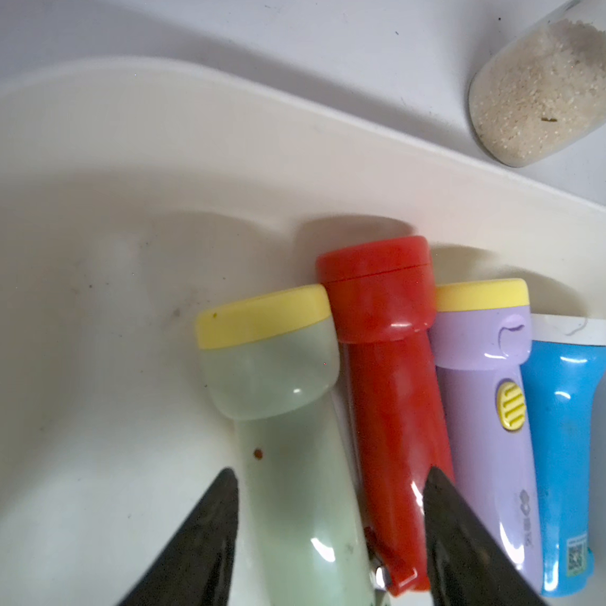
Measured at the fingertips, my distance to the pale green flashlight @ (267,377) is 34 mm.
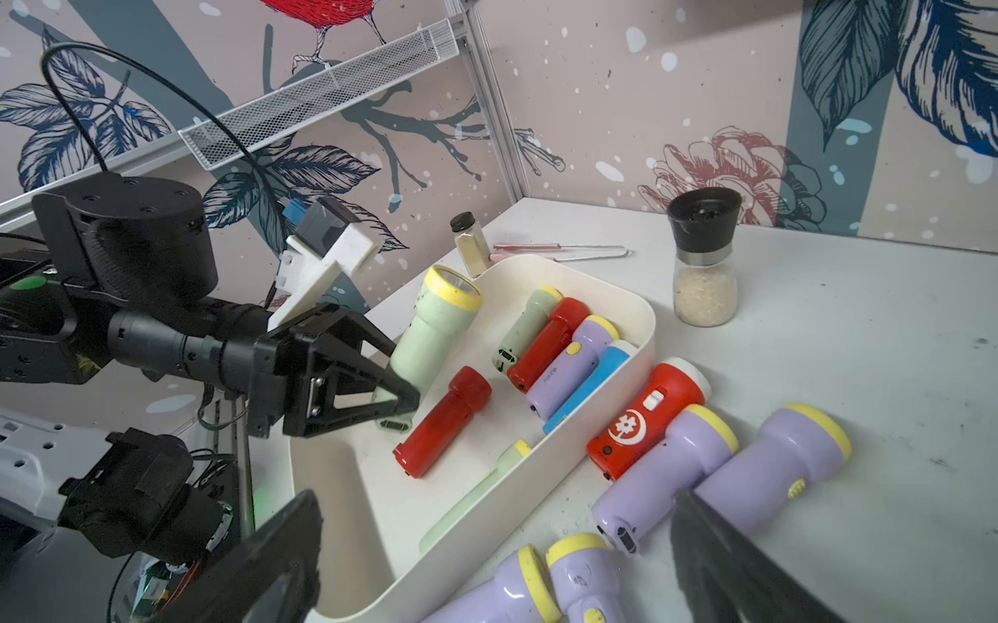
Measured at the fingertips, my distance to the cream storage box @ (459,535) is 199 mm.
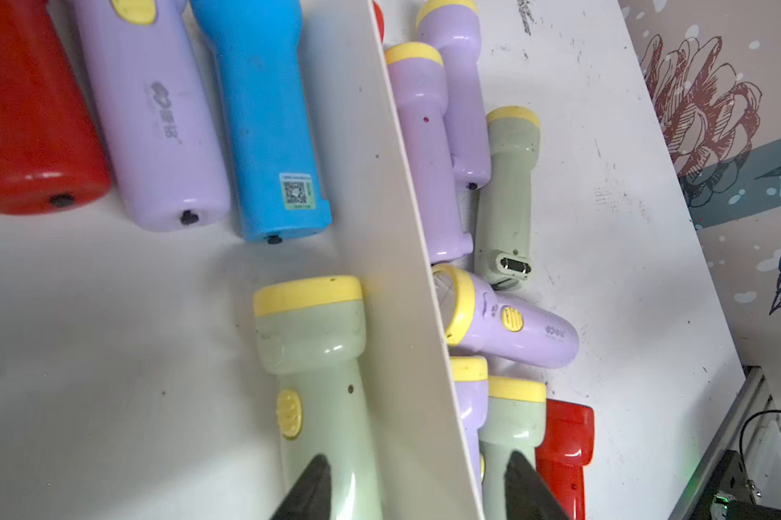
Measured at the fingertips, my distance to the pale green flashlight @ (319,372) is 60 mm.
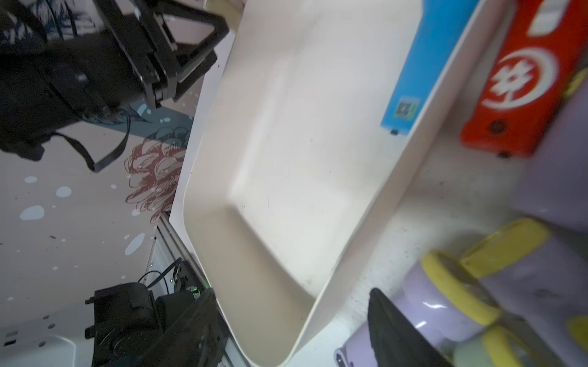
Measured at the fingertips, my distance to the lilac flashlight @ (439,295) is 95 mm.
